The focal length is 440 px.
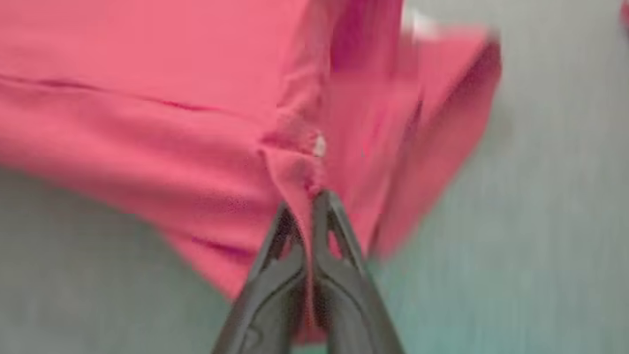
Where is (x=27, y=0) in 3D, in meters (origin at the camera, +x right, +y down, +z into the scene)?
(-0.121, -0.075, 0.178)

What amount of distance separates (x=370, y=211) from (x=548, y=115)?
0.358ft

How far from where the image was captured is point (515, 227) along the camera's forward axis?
0.500ft

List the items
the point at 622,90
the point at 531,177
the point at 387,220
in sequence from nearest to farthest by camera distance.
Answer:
the point at 387,220 → the point at 531,177 → the point at 622,90

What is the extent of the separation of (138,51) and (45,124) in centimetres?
4.1

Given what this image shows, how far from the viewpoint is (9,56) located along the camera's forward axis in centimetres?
14.9

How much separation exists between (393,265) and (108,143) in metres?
0.096

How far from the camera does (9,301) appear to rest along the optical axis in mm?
131

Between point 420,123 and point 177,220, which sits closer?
point 177,220

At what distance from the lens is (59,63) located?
0.147 m

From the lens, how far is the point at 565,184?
165 millimetres

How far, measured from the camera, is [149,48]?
15.6cm

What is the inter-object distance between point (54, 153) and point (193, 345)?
7.0cm

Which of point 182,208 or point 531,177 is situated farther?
point 531,177

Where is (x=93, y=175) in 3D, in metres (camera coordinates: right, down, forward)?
(-0.064, -0.001, 0.125)

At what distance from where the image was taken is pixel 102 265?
0.453ft

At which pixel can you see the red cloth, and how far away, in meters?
[92,57], 0.151 meters

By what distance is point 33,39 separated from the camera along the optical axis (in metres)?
0.158
